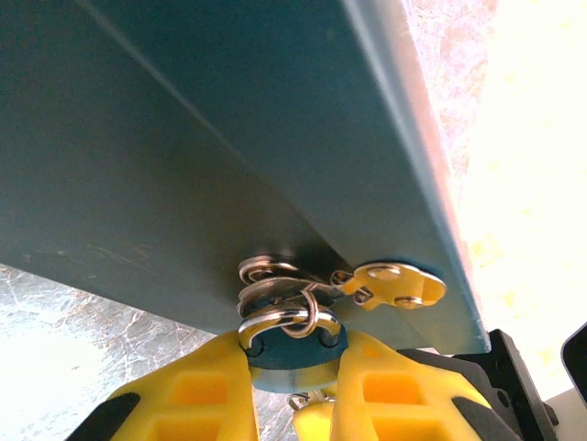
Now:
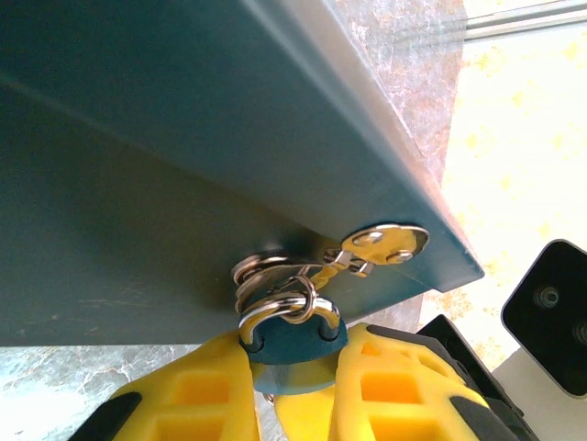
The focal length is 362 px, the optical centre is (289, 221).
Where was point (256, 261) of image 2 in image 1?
moved
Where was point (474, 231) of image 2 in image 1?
[509, 175]
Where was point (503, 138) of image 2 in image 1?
[546, 72]
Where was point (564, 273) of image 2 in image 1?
out of view
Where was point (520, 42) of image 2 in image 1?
out of view
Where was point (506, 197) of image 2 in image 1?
[546, 138]
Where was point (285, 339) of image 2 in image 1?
moved
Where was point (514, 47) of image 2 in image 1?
out of view
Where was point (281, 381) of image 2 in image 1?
moved
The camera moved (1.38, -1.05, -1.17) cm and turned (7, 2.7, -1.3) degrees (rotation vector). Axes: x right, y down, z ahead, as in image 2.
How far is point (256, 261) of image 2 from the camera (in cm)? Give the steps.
Match in image 1: it moved, so can't triangulate
Estimated depth ≈ 7.2 cm
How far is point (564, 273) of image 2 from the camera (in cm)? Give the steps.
Match in image 1: out of view, so can't triangulate
Estimated depth ≈ 12.7 cm
